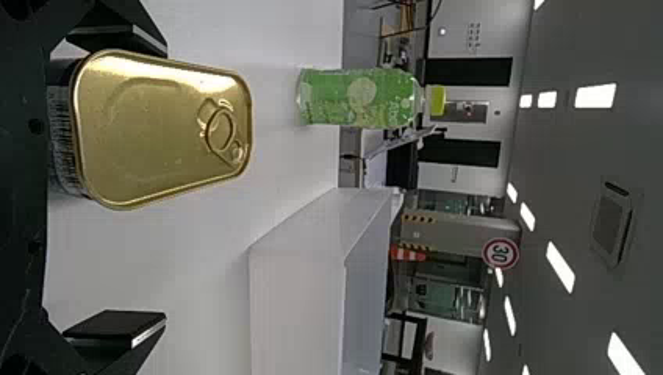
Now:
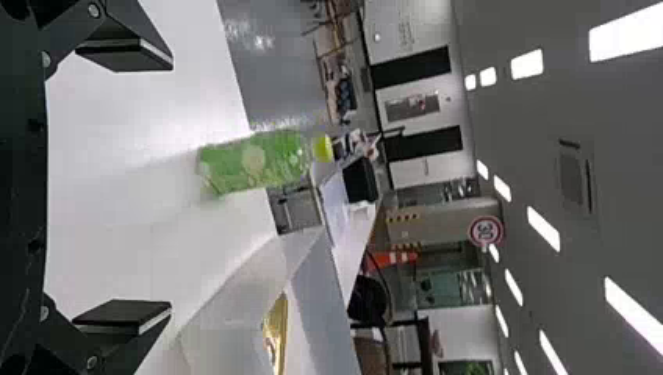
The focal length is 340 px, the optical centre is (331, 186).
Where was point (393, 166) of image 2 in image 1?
[421, 165]
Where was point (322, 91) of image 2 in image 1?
hidden
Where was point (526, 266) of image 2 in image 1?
[530, 298]
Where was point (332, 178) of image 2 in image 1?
[377, 155]
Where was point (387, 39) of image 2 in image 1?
[451, 36]
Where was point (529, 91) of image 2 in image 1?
[590, 123]
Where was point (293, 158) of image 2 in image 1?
[405, 102]
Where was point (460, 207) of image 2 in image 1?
[478, 223]
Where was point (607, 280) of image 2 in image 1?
[614, 335]
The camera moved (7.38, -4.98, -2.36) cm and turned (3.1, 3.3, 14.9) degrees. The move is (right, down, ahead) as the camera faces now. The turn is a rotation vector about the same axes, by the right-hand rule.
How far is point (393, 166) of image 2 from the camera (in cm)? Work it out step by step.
Same point in image 1: (421, 165)
Lens distortion: small
Without the rotation = (421, 165) rotated by (-3.1, -3.3, -14.9) degrees = (394, 164)
Parallax in y = 164 − 166 = -2 px, too small to triangulate
Estimated depth ≈ 896.9 cm
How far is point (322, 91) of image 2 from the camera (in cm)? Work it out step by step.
Same point in image 1: hidden, so can't triangulate
Estimated depth ≈ 464.9 cm
